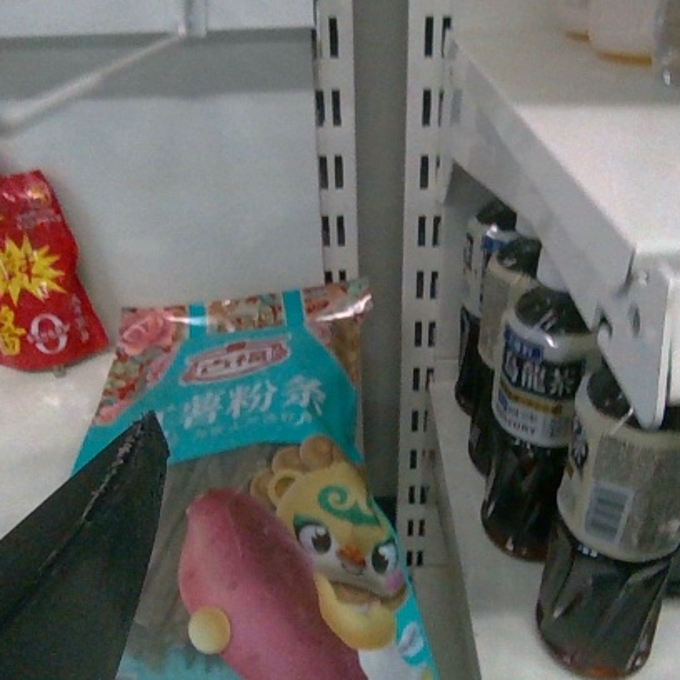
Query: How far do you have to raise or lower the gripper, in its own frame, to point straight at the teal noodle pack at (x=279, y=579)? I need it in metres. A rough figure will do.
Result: 0.20 down
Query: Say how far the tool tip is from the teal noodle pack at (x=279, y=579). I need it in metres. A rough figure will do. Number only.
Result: 0.25
